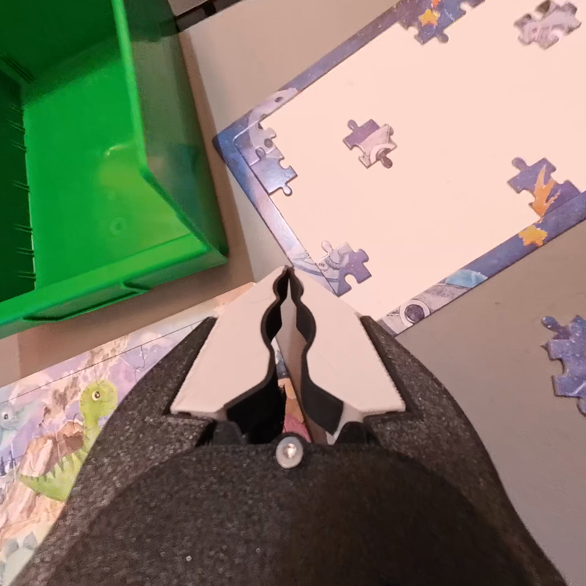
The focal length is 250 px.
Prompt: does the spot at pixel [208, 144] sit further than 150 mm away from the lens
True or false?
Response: true

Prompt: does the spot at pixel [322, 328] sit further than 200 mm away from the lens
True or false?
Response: false

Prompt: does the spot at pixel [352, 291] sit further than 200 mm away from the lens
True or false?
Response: false

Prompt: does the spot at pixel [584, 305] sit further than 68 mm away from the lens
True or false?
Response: true

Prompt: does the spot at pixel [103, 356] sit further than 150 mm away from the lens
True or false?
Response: true

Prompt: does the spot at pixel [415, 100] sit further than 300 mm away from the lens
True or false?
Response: false

